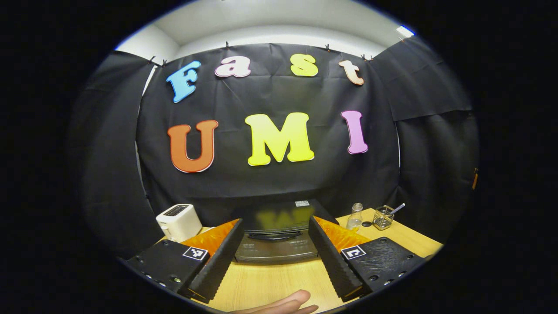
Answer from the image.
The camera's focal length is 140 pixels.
What is the depth value of the white toaster? Round it. 38 cm
Determine the distance from the point at [203, 256] to the point at [352, 216]. Round it. 47 cm
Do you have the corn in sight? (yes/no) no
